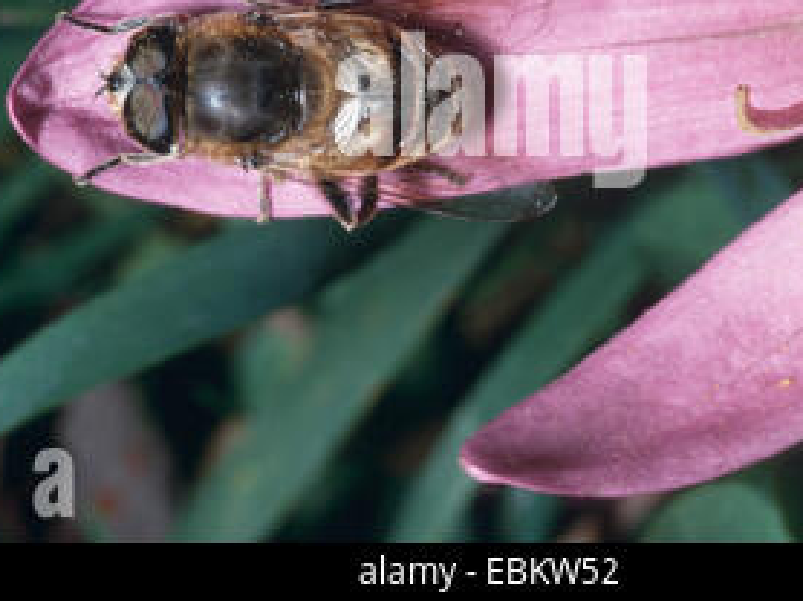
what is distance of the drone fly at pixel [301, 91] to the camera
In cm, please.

8 centimetres

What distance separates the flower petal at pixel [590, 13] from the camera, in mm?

79 millimetres

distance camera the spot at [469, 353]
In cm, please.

12 centimetres

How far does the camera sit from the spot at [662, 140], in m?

0.08 metres

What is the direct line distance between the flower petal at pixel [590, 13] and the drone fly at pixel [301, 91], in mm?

12 millimetres

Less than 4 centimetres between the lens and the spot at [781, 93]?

no

